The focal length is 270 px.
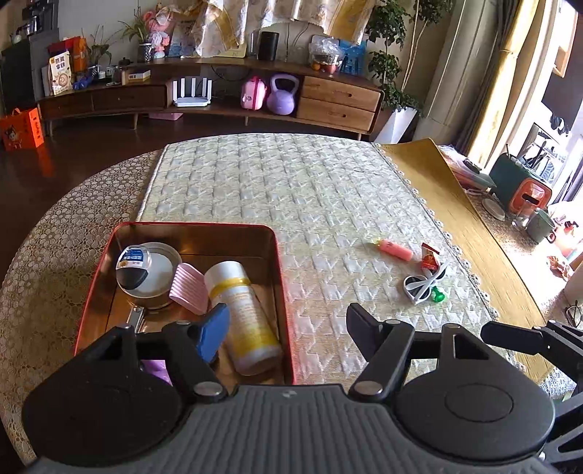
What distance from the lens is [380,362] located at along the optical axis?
0.071 metres

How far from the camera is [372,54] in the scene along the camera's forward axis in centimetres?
151.6

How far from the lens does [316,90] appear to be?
1472 mm

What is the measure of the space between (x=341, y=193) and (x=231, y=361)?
0.351 metres

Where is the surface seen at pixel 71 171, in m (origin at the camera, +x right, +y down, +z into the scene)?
(-1.251, -0.413, 1.168)

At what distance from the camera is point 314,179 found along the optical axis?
501 millimetres

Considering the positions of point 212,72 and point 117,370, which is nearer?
point 117,370

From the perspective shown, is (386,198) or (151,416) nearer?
(151,416)

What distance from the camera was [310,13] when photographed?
1240mm

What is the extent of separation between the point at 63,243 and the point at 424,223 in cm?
61.6

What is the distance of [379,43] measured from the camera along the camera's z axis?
1.417m

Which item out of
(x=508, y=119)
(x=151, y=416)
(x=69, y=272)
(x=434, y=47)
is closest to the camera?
(x=151, y=416)

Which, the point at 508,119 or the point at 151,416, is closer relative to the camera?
the point at 151,416

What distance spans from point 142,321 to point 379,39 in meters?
1.993

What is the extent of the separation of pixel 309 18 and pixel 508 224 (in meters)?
1.585

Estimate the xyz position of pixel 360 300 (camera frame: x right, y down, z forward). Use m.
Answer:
(0.090, 0.071, 0.325)

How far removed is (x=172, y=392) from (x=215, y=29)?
6.338 feet

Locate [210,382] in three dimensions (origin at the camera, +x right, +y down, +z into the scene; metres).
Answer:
(-0.020, 0.036, 0.063)

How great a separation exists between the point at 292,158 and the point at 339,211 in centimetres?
17.3

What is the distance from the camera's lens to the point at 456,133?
1.543 meters

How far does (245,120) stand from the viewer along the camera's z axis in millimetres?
1778

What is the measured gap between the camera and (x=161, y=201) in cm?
39.1

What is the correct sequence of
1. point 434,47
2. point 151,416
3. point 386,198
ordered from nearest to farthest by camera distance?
point 151,416
point 386,198
point 434,47
